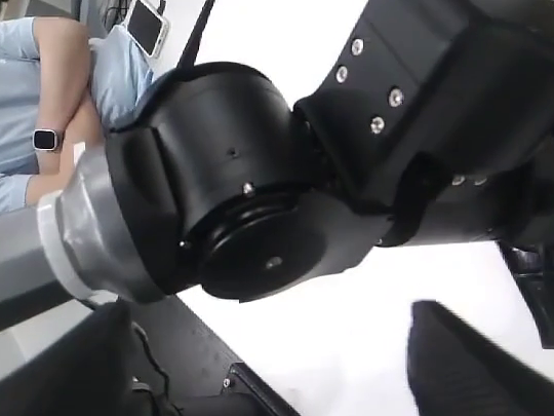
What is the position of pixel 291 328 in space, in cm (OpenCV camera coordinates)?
(1.4, 11.1, 47.0)

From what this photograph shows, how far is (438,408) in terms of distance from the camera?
0.10m

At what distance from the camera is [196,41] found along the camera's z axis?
3.039 ft

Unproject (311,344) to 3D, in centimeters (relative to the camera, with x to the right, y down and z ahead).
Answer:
(3.1, 12.1, 45.0)

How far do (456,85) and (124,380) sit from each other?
107 millimetres

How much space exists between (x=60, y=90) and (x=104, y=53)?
0.475 ft

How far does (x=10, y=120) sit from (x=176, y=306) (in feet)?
2.12

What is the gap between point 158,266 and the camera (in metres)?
0.17

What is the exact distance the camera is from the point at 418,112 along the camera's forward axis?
0.442 feet

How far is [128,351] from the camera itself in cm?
11.4

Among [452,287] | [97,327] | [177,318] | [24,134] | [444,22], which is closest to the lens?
[97,327]

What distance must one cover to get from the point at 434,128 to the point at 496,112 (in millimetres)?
16

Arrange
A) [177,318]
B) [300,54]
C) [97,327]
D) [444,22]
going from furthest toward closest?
[177,318] → [300,54] → [444,22] → [97,327]

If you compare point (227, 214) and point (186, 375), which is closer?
point (227, 214)

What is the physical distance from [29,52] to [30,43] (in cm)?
1.9

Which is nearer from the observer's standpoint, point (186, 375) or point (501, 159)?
point (501, 159)

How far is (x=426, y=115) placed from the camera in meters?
0.14

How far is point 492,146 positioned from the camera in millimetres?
145

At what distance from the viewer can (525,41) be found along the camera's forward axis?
0.13 m

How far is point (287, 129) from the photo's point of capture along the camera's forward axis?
169mm

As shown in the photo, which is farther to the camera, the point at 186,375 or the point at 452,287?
the point at 186,375

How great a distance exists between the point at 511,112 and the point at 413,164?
0.04 meters

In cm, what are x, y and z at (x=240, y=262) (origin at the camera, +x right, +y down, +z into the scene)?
(-1.2, 1.8, 16.8)
